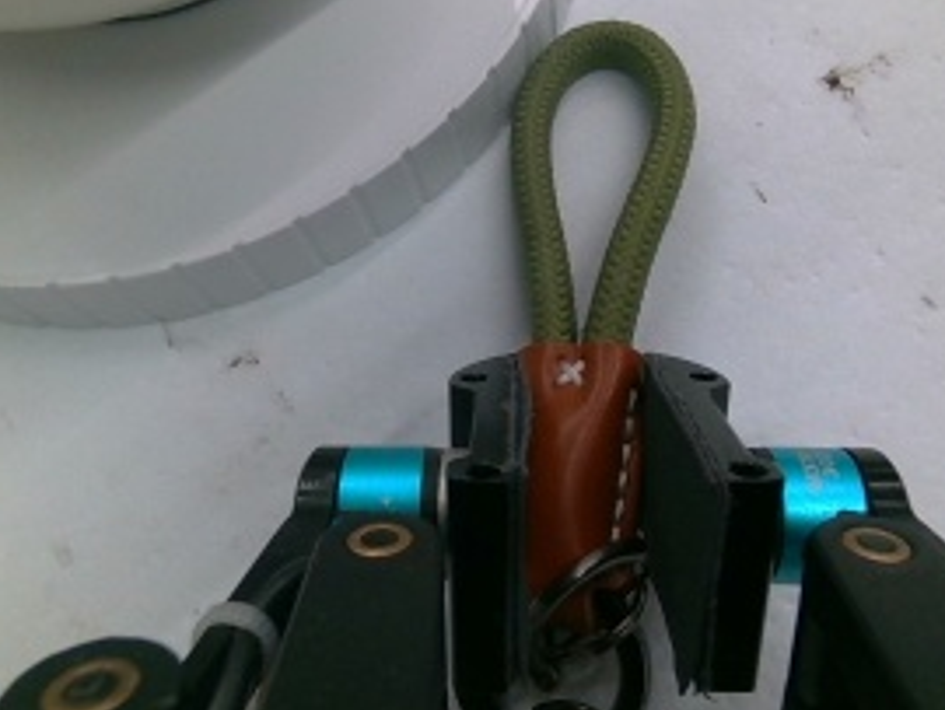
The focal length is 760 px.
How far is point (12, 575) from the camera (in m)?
0.121
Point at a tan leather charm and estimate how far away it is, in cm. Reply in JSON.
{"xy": [582, 375], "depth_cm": 9.3}
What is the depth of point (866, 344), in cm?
12.1
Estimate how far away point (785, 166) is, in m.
0.132
